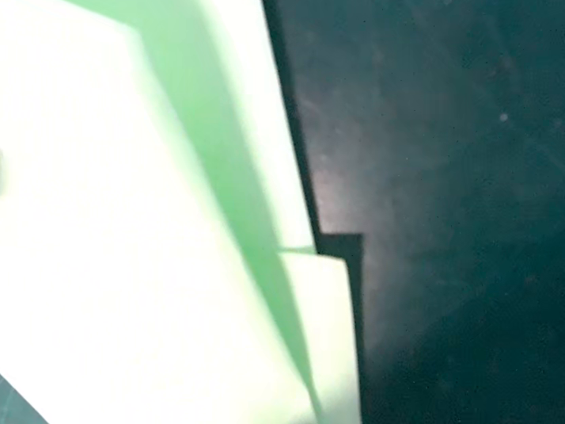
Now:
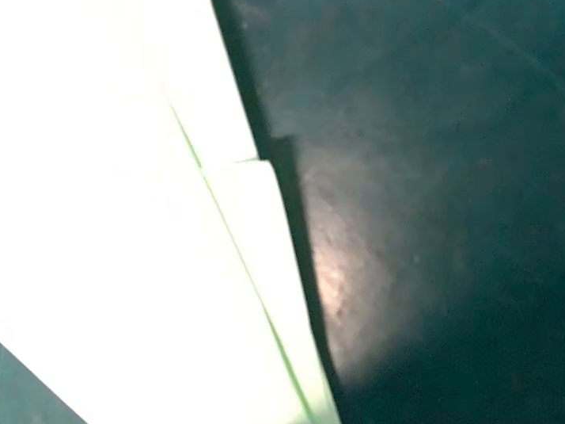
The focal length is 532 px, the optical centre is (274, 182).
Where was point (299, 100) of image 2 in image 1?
[347, 194]
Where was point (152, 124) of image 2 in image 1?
[189, 197]
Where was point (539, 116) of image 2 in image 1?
out of view
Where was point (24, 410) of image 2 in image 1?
out of view
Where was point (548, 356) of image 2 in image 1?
out of view
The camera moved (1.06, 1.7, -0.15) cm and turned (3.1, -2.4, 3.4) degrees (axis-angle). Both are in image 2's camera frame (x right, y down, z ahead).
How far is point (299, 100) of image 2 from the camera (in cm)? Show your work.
Same point in image 1: (347, 194)
Lens distortion: small
Without the rotation = (347, 194) rotated by (-3.1, 2.4, -3.4) degrees = (372, 218)
Parallax in y = 218 − 100 = 118 px
Pixels from centre = 218 − 182 = 36 px
Depth = (focal length × move down − pixels from centre × move ahead) / parallax = (532 × 1.7 − 36 × (-0.15)) / 118 = (904.4 − (-5.4)) / 118 = 909.8 / 118 = 7.7 cm
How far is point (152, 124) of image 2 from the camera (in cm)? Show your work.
Same point in image 1: (189, 197)
Lens distortion: small
Without the rotation = (189, 197) rotated by (-3.1, 2.4, -3.4) degrees = (213, 230)
Parallax in y = 230 − 124 = 106 px
Pixels from centre = 230 − 182 = 48 px
Depth = (focal length × move down − pixels from centre × move ahead) / parallax = (532 × 1.7 − 48 × (-0.15)) / 106 = (904.4 − (-7.2)) / 106 = 911.6 / 106 = 8.6 cm
